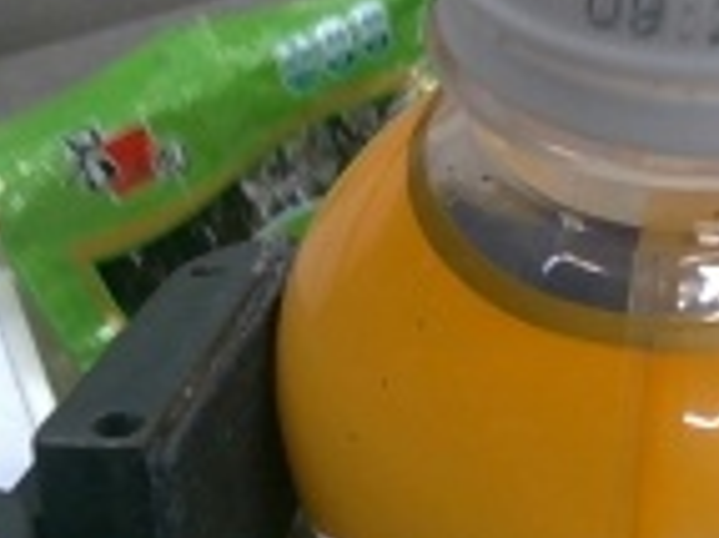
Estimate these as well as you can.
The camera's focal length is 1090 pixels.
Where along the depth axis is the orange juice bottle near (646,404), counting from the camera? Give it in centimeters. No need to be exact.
6 centimeters.
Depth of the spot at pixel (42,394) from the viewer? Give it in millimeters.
203 millimeters.
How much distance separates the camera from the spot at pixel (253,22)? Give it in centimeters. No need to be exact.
23 centimeters.
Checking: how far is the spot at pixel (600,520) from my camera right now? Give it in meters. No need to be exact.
0.07 meters.
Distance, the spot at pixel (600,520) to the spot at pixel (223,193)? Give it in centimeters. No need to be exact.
16 centimeters.
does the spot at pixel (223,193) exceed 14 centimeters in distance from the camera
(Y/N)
Y.
